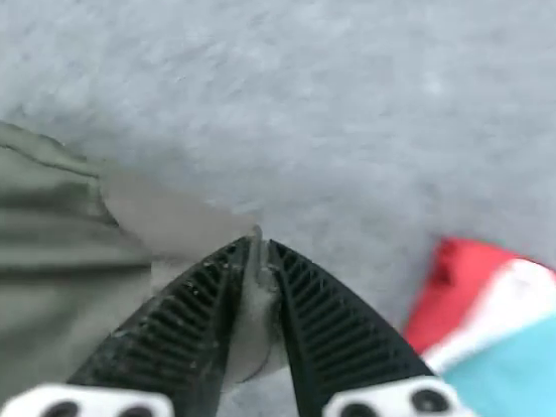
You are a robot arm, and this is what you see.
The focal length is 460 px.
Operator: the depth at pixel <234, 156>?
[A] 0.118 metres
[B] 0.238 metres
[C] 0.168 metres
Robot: B
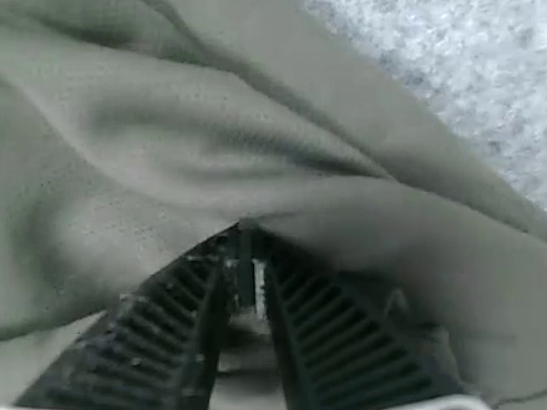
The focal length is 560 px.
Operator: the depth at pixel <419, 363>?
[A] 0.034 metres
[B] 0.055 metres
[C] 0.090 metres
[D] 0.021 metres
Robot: C
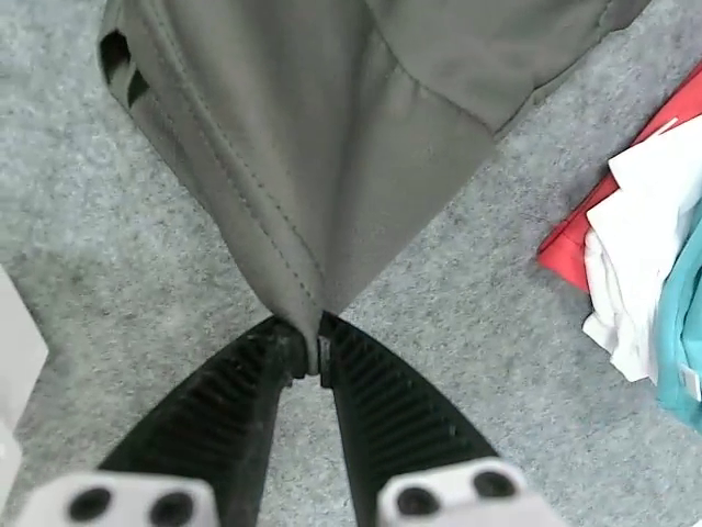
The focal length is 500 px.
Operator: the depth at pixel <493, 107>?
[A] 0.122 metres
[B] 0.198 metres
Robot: B
